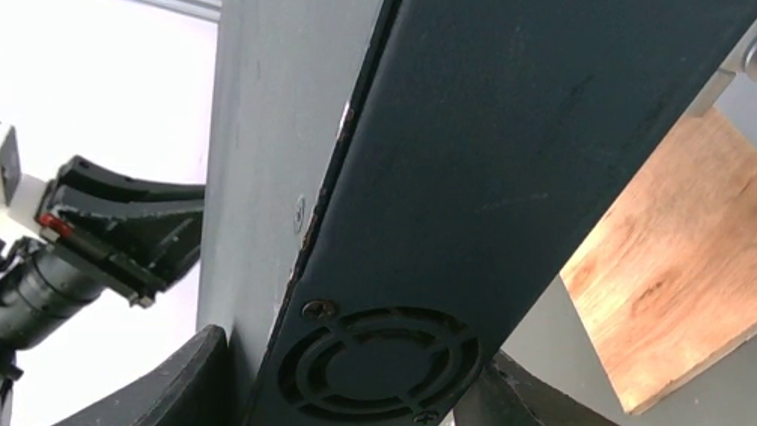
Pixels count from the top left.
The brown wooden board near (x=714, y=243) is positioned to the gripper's right.
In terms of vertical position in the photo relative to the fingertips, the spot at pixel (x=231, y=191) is further up.
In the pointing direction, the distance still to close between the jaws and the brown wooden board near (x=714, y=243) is 15.5 centimeters.
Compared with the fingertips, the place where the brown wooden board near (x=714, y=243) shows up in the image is higher.
